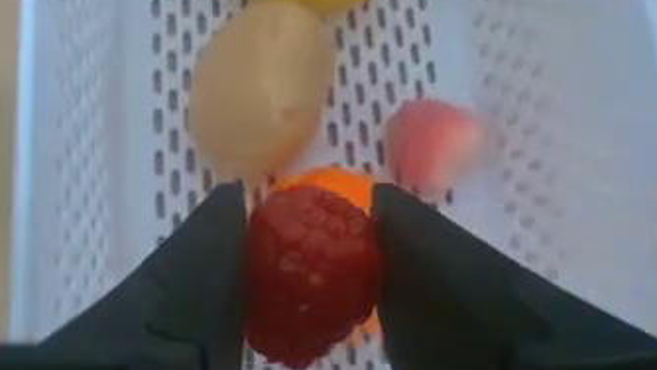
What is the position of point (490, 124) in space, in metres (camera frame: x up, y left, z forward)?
(0.022, -0.056, 0.237)

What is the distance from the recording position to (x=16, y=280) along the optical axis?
4.86 inches

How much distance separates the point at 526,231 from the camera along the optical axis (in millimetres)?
231

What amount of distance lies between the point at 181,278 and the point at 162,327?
10 millimetres

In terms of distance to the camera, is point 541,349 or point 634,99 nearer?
point 541,349

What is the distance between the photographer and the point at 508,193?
9.30 inches

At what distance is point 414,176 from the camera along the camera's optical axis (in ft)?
0.73

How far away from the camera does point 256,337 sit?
0.10 m

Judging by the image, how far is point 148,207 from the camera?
0.22 m

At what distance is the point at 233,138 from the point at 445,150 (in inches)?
2.73

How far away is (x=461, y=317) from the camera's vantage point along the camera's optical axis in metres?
0.07

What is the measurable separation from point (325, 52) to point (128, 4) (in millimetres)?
80

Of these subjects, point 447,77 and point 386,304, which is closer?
point 386,304

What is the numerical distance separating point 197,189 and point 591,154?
12.3 centimetres

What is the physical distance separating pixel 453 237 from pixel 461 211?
0.15 meters

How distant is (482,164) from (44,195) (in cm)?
15.4

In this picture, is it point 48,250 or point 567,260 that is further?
point 567,260

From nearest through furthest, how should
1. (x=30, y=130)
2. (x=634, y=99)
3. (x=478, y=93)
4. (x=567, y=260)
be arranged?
(x=30, y=130) → (x=634, y=99) → (x=567, y=260) → (x=478, y=93)

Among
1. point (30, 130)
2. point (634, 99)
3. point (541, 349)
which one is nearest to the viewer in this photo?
point (541, 349)

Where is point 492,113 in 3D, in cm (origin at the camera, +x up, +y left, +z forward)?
(2.6, -5.7, 23.6)

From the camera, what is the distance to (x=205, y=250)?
0.08m

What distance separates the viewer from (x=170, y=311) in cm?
6.4

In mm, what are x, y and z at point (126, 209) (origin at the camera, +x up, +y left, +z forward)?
(-9, 70, 216)
